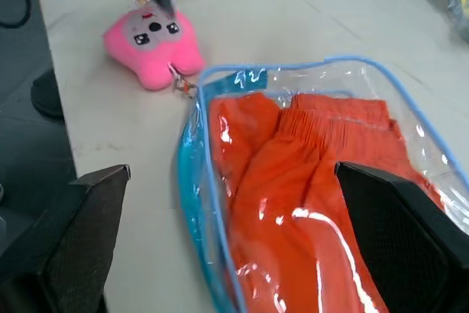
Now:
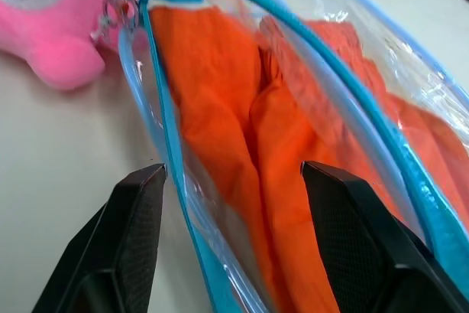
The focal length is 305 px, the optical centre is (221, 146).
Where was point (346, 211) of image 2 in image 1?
on the gripper
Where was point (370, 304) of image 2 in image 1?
on the gripper
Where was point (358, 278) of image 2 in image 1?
on the gripper
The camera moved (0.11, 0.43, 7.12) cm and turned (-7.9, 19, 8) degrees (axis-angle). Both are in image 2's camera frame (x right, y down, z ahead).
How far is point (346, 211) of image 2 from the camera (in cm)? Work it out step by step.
Match in image 1: it moves with the camera, so can't triangulate
Depth ≈ 7.1 cm
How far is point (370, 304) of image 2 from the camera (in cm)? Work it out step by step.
Match in image 1: it moves with the camera, so can't triangulate
Depth ≈ 6.2 cm
